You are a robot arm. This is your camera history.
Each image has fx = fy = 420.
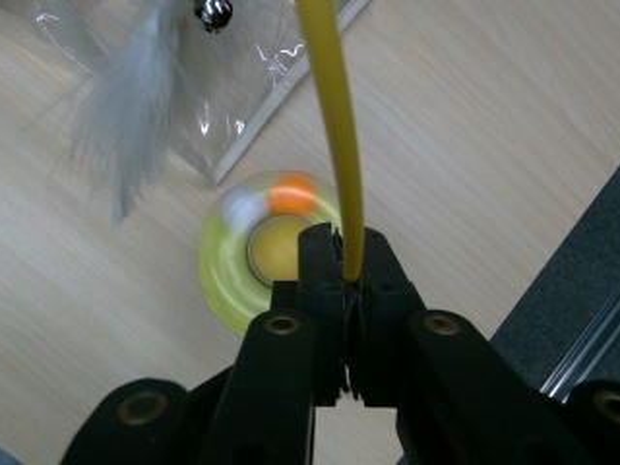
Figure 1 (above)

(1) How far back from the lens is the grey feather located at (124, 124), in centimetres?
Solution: 30.1 centimeters.
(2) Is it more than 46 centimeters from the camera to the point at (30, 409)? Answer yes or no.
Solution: No.
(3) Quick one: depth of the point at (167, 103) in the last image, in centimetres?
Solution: 30.6 centimeters.
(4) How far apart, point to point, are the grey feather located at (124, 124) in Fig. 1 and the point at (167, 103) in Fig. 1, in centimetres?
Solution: 3.4 centimeters.
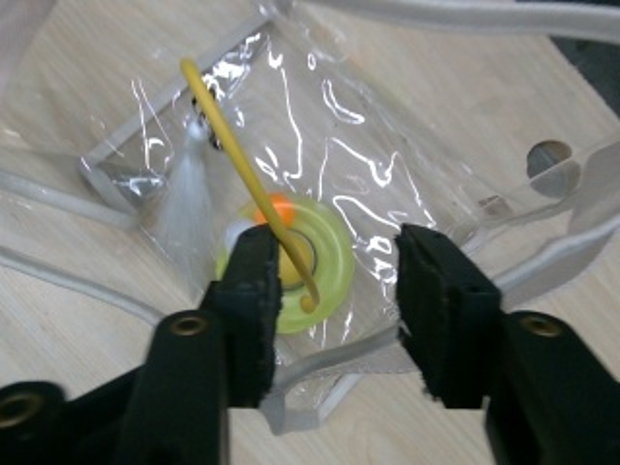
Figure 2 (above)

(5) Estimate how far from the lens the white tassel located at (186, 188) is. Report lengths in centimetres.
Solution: 29.8 centimeters.
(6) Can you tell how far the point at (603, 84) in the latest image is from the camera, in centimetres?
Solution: 110.5 centimeters.
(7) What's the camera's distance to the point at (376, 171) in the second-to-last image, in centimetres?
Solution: 33.2 centimeters.
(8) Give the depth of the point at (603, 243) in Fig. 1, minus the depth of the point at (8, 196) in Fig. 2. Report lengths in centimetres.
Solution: 79.4 centimeters.
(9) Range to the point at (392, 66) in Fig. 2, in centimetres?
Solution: 34.0 centimeters.
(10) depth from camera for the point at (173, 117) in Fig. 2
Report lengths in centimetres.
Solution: 30.4 centimeters.
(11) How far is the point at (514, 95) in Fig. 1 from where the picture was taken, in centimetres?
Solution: 35.3 centimeters.
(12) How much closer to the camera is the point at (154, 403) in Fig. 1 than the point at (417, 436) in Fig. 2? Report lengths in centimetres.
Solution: 25.4 centimeters.
